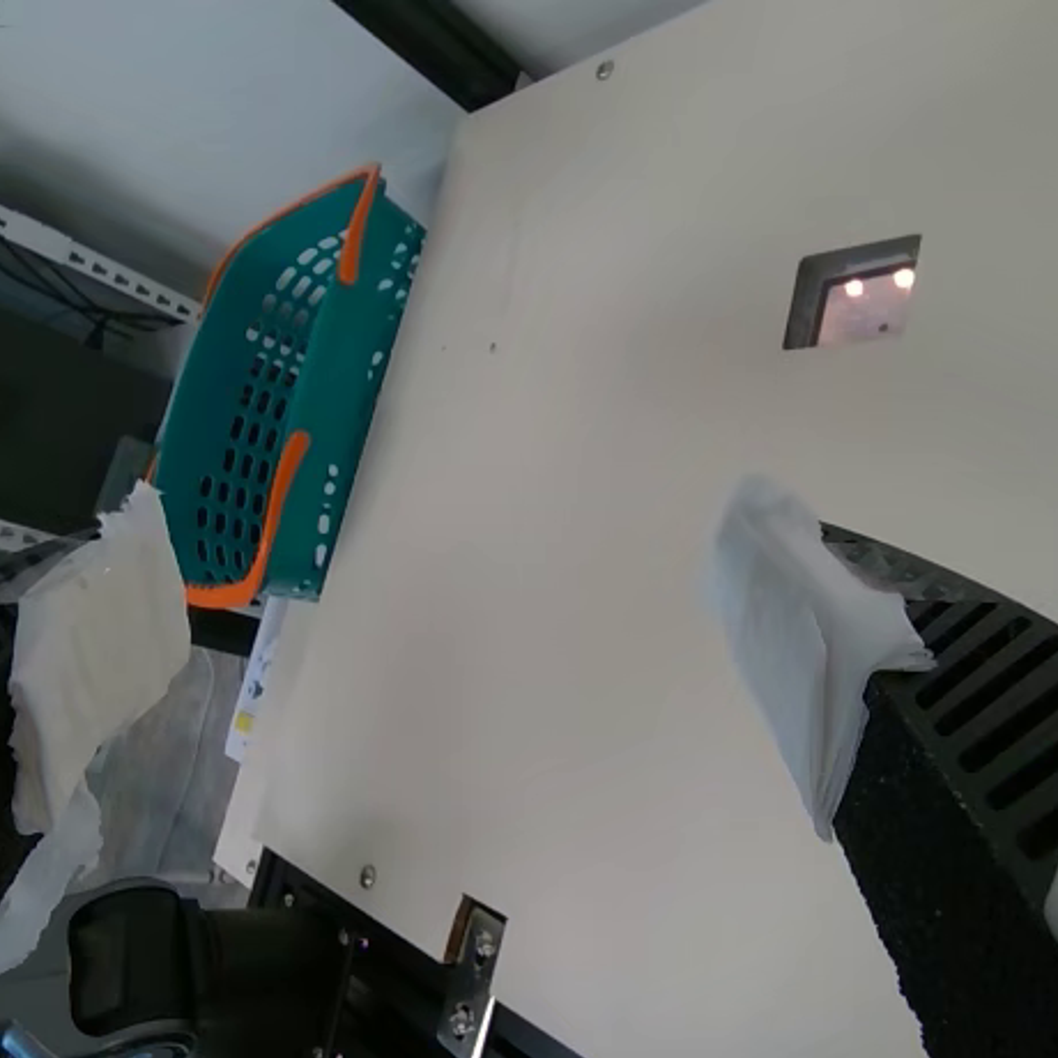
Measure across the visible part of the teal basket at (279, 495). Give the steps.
True size ≈ 38.6 cm
Edge pixels: (215, 605), (339, 179)
Size in the image = √((339 − 215)² + (605 − 179)²) = 444 px
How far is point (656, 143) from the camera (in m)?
0.557
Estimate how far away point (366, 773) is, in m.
0.600
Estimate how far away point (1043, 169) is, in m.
0.375
